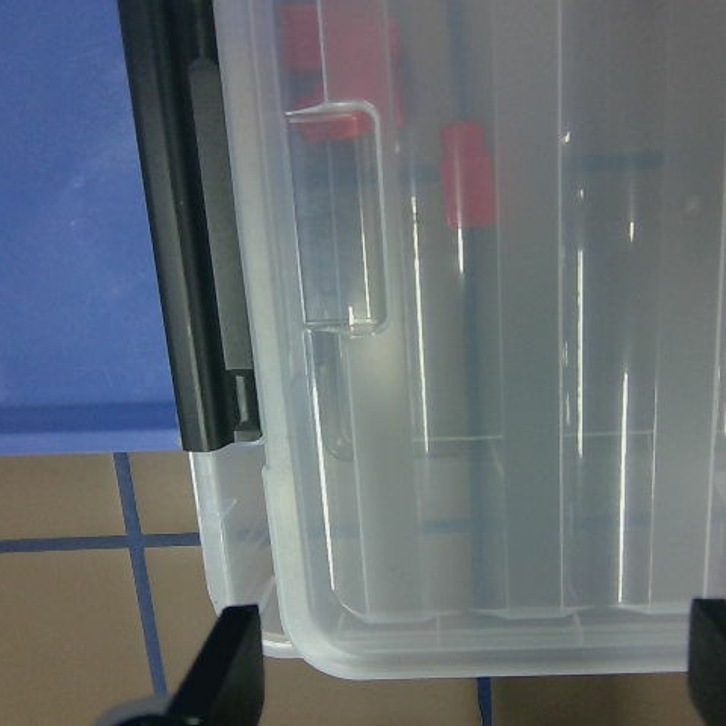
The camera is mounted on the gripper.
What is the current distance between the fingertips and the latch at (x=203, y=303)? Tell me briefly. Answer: Measured at the fingertips, my distance to the latch at (x=203, y=303) is 164 millimeters.
